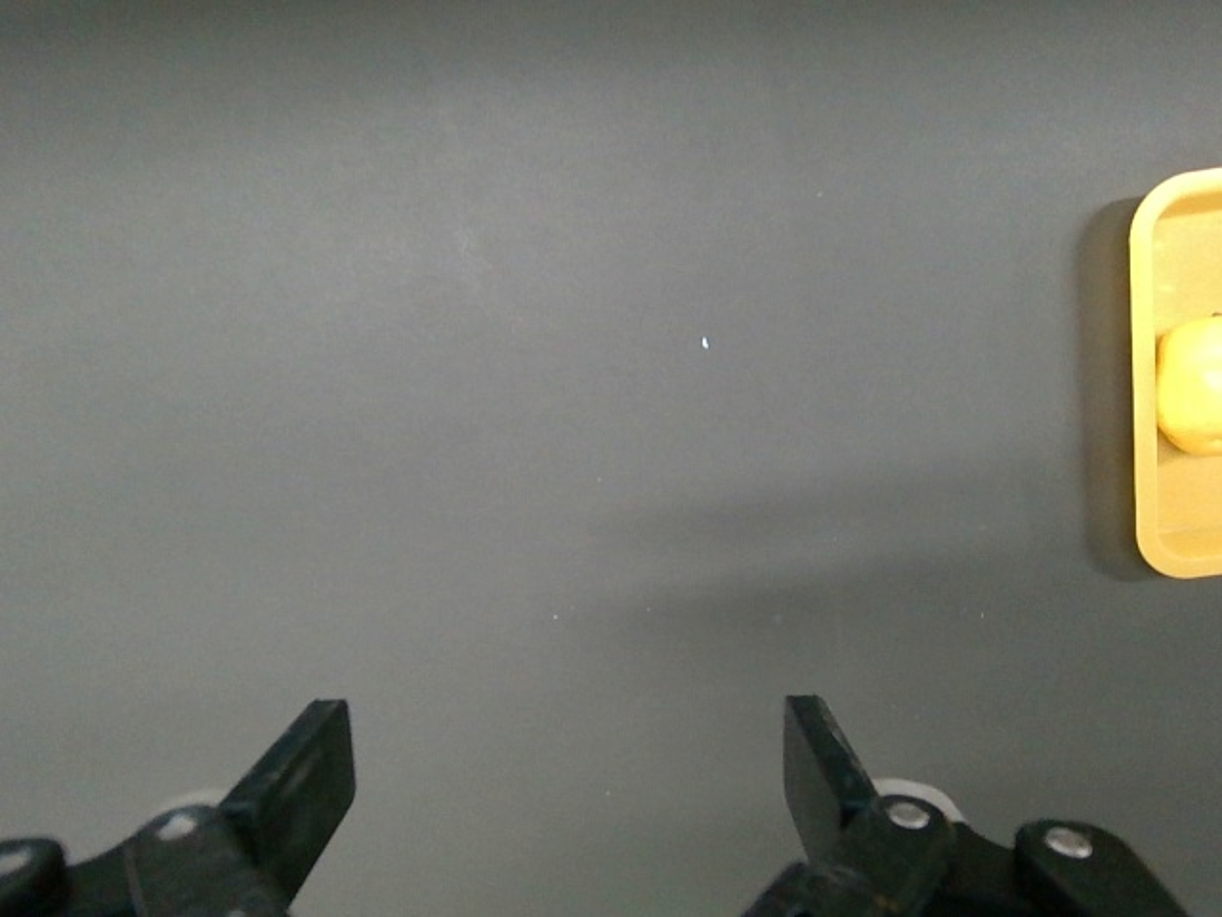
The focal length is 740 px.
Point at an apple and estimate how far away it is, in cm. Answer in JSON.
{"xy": [1190, 348], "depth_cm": 45.9}
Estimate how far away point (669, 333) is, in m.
0.50
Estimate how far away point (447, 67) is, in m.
0.47
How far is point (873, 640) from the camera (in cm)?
53.4
